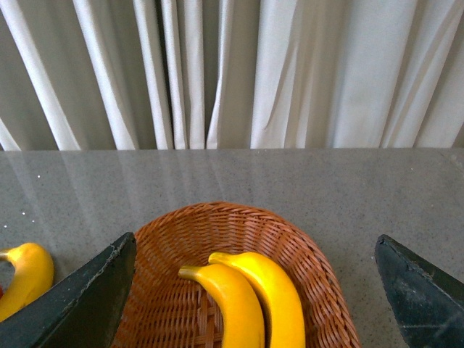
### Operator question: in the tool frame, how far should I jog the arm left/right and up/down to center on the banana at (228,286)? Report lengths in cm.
Left 1.2cm and down 16.6cm

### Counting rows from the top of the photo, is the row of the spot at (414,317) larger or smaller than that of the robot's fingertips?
Larger

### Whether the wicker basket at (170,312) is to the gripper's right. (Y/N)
N

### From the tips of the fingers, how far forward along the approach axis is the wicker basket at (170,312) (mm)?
116mm

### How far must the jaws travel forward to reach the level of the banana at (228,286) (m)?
0.117m

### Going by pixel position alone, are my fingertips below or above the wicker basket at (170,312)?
Above

